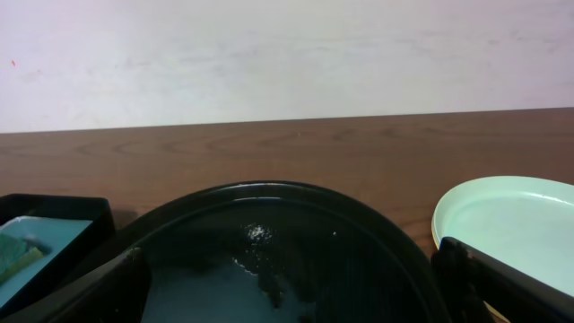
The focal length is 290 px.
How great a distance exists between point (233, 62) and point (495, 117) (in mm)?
505

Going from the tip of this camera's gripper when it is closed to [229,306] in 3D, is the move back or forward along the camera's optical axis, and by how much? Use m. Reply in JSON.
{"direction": "forward", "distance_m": 0.166}

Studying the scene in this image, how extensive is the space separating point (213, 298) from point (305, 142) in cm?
31.8

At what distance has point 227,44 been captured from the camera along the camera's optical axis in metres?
0.550

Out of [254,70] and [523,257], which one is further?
[254,70]

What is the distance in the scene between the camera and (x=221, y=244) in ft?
1.069

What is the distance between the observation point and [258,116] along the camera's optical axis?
62.0 cm

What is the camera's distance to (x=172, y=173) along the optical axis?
0.474 meters

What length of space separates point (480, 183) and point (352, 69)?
0.315 metres

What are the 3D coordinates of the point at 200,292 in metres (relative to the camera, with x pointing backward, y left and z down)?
(-0.276, 0.080, 0.126)

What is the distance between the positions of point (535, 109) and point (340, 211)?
490mm

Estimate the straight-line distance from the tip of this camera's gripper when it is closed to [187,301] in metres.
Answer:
0.218

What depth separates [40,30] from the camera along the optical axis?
57.2 cm

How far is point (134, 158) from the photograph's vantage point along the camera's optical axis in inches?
20.84

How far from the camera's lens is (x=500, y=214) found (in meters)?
0.302

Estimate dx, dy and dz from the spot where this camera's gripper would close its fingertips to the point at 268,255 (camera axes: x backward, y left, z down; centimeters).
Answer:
(-21.1, 1.6, 6.5)

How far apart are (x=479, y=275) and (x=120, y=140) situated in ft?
2.188

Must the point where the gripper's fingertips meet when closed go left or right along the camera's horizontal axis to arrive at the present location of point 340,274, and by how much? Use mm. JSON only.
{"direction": "right", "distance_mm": 54}

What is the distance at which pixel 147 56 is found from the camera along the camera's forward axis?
0.576m

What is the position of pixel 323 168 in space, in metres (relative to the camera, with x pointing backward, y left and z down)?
(-0.446, -0.059, 0.012)

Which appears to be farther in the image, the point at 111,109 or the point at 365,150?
the point at 111,109

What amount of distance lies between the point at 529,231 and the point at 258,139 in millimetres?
406

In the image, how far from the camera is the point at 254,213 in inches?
14.35

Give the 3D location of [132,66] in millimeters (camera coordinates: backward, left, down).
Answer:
(-590, 311, -191)

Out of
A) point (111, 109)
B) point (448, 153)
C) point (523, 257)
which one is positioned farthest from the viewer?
point (111, 109)

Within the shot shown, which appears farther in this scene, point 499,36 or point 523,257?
point 499,36

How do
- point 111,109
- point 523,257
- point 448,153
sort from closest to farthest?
point 523,257, point 448,153, point 111,109
